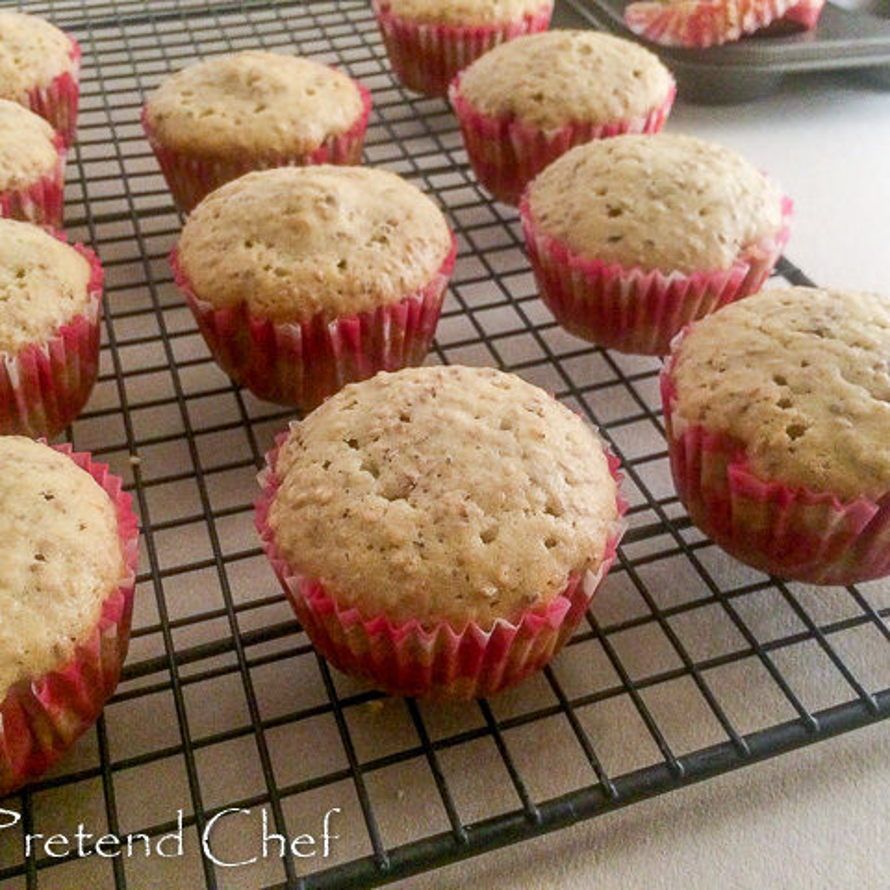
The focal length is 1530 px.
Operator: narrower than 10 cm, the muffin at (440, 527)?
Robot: yep
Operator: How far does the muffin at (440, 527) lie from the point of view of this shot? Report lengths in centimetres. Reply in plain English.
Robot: Its depth is about 29.4 cm.
